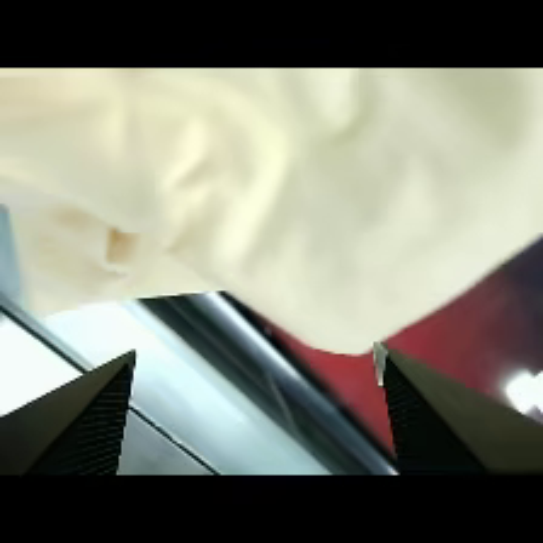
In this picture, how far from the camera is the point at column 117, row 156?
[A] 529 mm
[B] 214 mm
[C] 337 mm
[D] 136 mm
B
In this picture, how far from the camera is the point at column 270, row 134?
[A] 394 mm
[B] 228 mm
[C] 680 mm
B
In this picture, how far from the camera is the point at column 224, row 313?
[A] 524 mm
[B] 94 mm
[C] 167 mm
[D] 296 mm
D
